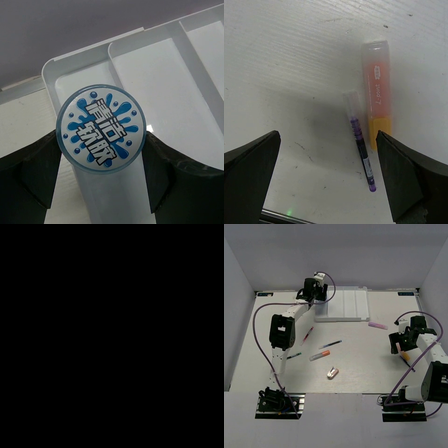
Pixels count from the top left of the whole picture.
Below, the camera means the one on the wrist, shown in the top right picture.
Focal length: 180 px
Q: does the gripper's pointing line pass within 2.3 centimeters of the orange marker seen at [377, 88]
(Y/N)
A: N
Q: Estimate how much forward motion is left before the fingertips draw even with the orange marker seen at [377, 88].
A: 5.0 centimeters from the fingertips.
